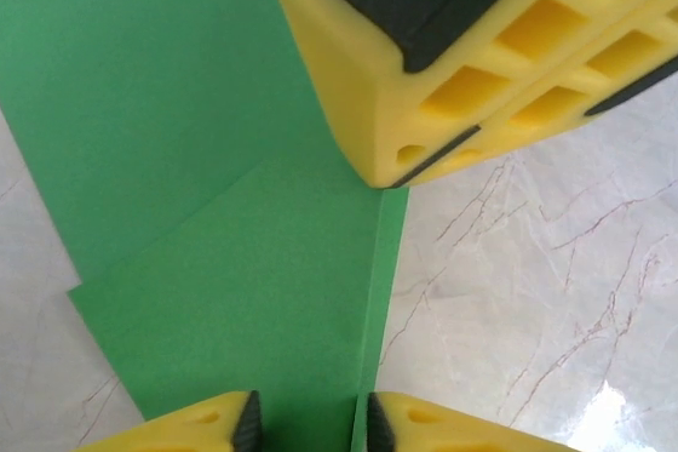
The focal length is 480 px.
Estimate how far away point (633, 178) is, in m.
0.138
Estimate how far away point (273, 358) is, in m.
0.108
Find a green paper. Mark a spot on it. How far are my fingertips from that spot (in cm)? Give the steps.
Where the fingertips would meet: at (313, 417), depth ≈ 9.3 cm
Green paper: at (263, 296), depth ≈ 11.2 cm
Ahead = object depth - fingertip depth = 11.2 - 9.3 = 1.9 cm
Right of the fingertips ≈ -1.2 cm
Down from the fingertips ≈ -2.1 cm
Total distance = √(ahead² + right² + down²) = √(1.9² + (-1.2)² + (-2.1)²) = 3.1 cm
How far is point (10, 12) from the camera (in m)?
0.142
